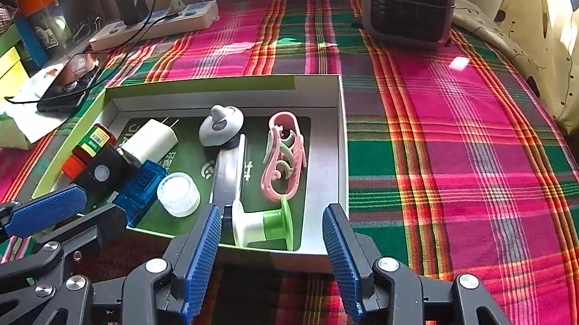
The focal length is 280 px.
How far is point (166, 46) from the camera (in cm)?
38.7
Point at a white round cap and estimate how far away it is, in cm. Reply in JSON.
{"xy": [178, 193], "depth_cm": 18.0}
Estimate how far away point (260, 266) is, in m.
0.149
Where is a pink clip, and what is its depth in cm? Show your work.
Pixel: (284, 157)
Endpoints: (265, 154), (306, 160)
Span in the image = sqrt((306 - 265)**2 + (160 - 154)**2) = 41 px
True span ~ 2.7 cm
Distance from the camera = focal length * true span / span in the image = 280 * 2.7 / 41 = 18.4 cm
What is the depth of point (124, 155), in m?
0.222
